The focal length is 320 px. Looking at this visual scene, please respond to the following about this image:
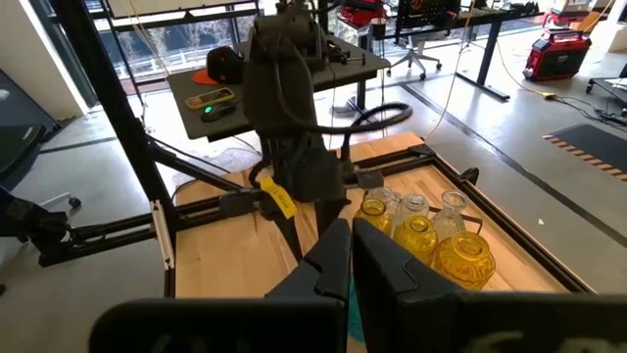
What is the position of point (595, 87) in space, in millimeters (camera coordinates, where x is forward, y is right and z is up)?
(3138, 2743, 890)

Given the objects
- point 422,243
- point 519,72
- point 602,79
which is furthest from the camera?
point 519,72

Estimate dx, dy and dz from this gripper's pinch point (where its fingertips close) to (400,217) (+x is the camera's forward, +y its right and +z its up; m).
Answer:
(0.371, 0.111, -0.042)

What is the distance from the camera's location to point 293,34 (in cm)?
31.4

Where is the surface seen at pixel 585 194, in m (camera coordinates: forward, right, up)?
(2.012, 1.697, -0.111)

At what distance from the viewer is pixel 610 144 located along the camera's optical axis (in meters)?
2.418

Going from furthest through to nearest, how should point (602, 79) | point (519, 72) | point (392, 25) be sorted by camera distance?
point (519, 72) > point (602, 79) > point (392, 25)

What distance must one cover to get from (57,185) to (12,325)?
1.181 meters

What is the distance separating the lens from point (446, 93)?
128.52 inches

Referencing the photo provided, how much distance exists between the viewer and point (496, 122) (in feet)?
9.094

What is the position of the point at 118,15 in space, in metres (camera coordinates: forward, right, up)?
(2.744, -1.757, 1.411)

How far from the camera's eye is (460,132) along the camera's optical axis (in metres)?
2.681

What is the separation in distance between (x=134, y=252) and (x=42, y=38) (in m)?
2.364

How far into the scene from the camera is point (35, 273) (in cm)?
172.5

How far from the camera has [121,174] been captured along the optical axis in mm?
2423

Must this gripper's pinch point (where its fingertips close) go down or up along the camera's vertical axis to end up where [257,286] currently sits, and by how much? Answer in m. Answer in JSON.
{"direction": "down", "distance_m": 0.204}

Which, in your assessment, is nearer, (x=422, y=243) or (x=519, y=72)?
(x=422, y=243)

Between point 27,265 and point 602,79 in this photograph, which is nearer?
point 27,265

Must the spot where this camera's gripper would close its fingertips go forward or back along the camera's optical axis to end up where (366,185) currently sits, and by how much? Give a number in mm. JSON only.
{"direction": "forward", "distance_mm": 252}

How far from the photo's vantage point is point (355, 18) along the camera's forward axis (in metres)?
2.505

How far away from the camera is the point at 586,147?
7.888 ft

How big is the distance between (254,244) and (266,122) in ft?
1.675

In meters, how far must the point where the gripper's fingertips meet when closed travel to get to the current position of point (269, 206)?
0.230

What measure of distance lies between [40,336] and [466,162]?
267.5 cm

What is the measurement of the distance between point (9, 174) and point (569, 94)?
4315mm

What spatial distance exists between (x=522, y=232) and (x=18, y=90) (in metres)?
3.953

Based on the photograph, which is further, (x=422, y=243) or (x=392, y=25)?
(x=392, y=25)
